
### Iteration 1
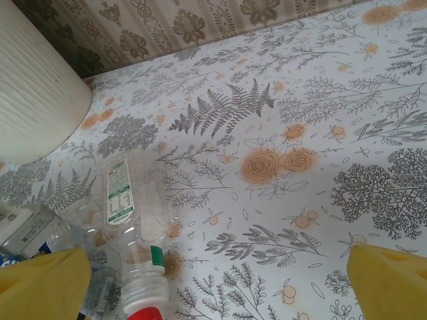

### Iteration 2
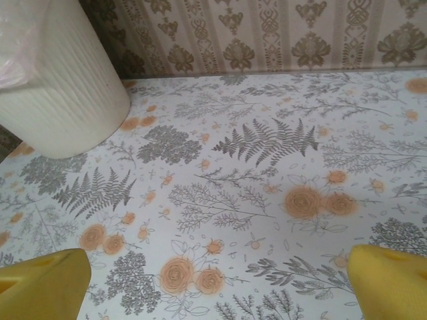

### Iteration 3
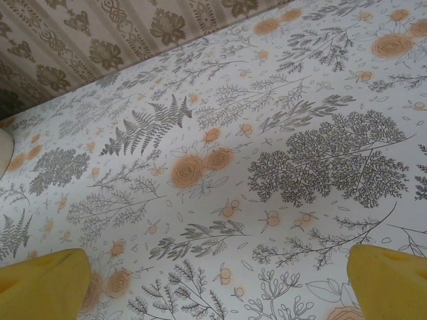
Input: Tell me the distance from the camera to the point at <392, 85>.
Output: 275 mm
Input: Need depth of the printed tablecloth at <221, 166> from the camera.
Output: 302 mm
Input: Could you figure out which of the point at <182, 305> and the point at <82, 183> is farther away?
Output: the point at <82, 183>
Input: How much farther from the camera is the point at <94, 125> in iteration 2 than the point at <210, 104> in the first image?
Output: 104 mm
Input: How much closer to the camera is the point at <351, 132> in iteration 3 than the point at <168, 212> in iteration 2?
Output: 95 mm
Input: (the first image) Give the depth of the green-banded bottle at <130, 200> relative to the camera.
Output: 253 mm
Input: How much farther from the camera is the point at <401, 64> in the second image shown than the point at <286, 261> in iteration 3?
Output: 217 mm
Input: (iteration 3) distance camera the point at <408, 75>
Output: 273 mm
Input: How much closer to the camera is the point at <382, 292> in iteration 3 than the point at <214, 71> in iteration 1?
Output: 347 mm
